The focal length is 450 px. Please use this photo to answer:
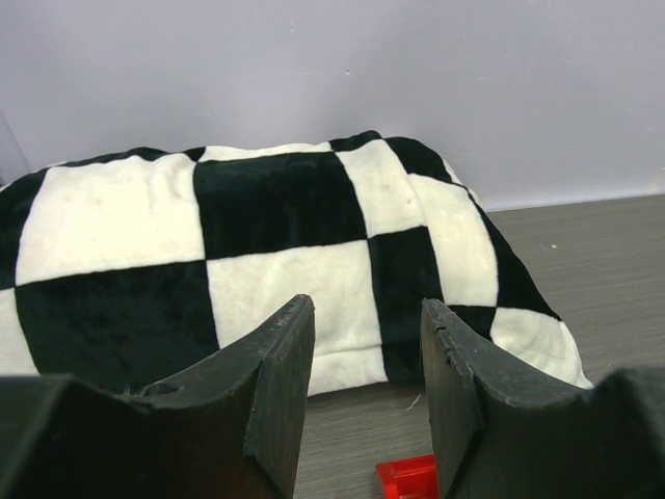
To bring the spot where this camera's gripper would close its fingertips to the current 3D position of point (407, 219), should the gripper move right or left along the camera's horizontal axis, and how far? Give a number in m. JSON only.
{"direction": "right", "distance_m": 0.061}

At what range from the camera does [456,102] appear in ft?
2.12

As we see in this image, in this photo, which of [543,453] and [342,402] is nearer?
[543,453]

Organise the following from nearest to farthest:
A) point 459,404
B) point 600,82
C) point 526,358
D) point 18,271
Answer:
point 459,404 < point 18,271 < point 526,358 < point 600,82

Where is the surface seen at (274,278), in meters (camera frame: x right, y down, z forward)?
(-0.050, 0.025, 0.403)

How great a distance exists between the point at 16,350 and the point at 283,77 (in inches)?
16.72

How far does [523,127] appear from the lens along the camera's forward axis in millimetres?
681

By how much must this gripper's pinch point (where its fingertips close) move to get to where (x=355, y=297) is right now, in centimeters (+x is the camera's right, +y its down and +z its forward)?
(1.1, 2.5, 26.2)

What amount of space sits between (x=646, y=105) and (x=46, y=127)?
88.2cm

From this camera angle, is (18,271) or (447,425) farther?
(18,271)

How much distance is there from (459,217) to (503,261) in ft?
0.20

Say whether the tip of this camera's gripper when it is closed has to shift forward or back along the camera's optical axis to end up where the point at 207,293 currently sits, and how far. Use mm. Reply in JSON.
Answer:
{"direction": "forward", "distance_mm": 248}

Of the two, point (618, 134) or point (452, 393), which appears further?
point (618, 134)

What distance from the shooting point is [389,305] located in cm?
41.0

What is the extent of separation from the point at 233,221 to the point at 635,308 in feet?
1.70

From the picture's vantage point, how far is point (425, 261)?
0.41 metres

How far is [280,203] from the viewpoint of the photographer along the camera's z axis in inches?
16.81

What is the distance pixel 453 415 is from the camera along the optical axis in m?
0.09

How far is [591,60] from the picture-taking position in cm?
62.7

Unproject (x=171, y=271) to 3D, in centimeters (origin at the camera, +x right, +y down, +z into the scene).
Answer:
(-13.5, 1.9, 39.5)

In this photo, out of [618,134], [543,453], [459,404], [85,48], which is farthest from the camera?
[618,134]

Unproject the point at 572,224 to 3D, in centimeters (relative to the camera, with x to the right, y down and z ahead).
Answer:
(39.3, -4.2, 70.1)

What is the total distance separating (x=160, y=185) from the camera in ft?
1.44

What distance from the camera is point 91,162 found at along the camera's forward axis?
1.595 ft

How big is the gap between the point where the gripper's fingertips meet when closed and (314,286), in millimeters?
260

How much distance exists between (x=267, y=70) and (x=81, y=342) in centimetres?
39.4

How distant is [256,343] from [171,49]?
0.57m
